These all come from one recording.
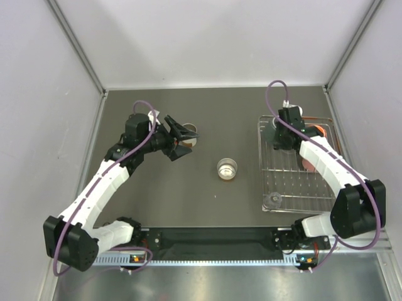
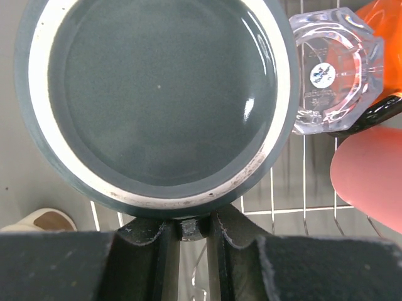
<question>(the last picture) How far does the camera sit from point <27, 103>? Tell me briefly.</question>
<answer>Around 6.6 cm.</answer>
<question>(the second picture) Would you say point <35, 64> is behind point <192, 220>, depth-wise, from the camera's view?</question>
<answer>no</answer>
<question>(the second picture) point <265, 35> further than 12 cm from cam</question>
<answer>no</answer>
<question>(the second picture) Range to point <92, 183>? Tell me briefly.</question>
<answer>It's 7.1 cm away.</answer>
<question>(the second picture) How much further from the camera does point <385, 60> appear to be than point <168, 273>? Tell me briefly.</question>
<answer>Around 6.8 cm, I think.</answer>
